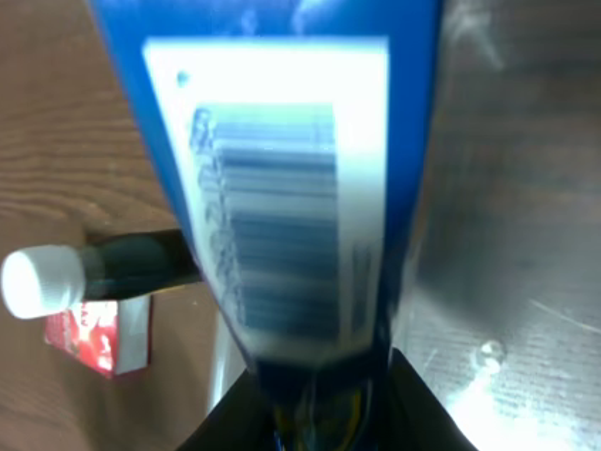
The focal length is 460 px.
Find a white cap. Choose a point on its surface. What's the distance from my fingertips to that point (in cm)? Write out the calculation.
Where the fingertips would meet: at (327, 386), depth ≈ 9.5 cm
White cap: at (43, 278), depth ≈ 18.9 cm
Forward = object depth − fingertip depth = 18.9 − 9.5 = 9.4 cm
Right of the fingertips ≈ -11.7 cm
Down from the fingertips ≈ -1.0 cm
Distance = √(forward² + right² + down²) = √(9.4² + (-11.7)² + (-1.0)²) = 15.0 cm
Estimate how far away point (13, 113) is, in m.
0.42
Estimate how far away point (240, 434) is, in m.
0.06
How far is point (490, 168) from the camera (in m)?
0.20
